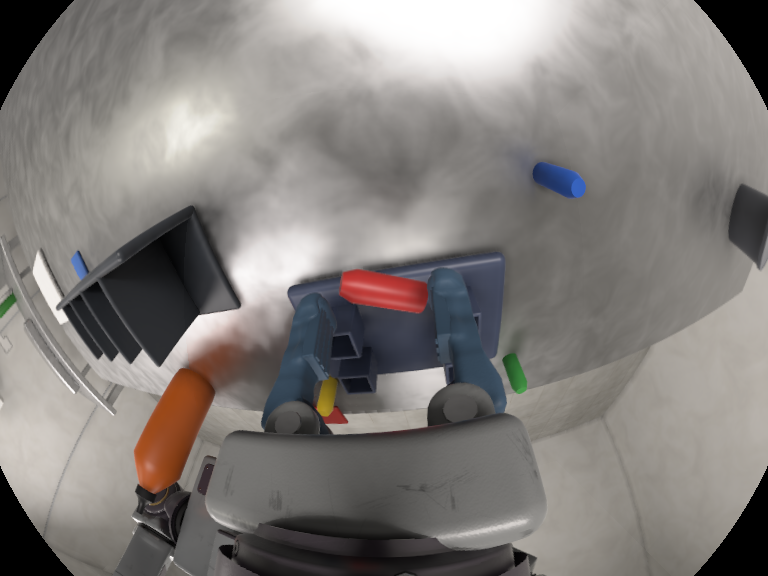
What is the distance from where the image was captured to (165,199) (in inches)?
6.43

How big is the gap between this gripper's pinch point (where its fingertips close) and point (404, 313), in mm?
86

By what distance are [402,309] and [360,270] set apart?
30mm

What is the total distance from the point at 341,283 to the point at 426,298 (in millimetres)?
45

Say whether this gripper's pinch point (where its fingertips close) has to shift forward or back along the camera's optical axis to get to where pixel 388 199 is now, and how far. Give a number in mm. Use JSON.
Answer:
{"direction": "forward", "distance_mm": 46}

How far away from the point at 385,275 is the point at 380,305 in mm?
16

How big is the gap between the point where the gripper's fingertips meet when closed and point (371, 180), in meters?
0.088

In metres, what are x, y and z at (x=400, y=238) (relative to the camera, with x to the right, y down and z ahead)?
(0.012, -0.036, 0.185)

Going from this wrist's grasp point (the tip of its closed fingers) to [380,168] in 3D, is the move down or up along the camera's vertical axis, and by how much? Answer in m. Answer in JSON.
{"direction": "up", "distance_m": 0.086}

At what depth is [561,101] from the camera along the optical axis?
4.55 inches

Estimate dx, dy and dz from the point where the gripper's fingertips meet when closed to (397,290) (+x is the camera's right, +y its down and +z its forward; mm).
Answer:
(9, -5, 6)

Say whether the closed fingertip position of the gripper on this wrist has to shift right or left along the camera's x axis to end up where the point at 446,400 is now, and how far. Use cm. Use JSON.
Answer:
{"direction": "right", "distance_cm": 1.9}

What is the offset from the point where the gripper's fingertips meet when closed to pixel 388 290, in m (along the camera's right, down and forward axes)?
(0.004, -0.005, 0.005)

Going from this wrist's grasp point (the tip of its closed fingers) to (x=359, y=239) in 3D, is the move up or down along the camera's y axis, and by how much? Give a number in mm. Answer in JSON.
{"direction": "up", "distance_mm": 42}

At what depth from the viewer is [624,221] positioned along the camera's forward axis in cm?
15.8

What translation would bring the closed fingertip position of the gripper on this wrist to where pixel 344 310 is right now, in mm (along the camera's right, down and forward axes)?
(-28, 11, 73)

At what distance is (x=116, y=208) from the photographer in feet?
0.532

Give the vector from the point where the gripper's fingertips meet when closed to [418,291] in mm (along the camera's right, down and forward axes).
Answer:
(20, -4, 9)

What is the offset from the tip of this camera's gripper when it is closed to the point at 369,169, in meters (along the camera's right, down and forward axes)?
(-0.007, -0.085, 0.034)

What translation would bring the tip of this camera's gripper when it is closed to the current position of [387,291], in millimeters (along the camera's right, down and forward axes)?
(4, -5, 4)
